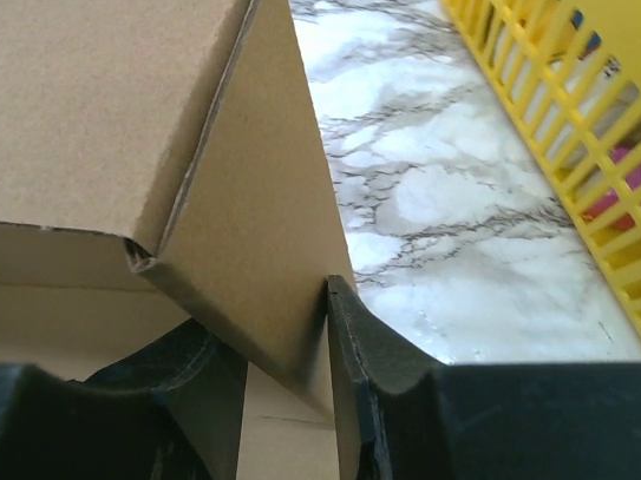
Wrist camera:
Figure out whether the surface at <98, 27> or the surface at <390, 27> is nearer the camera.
surface at <98, 27>
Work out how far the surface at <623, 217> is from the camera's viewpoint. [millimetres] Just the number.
239
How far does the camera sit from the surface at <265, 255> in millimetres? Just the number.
100
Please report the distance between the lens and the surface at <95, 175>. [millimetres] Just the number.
67
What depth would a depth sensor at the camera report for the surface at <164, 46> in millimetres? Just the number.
81
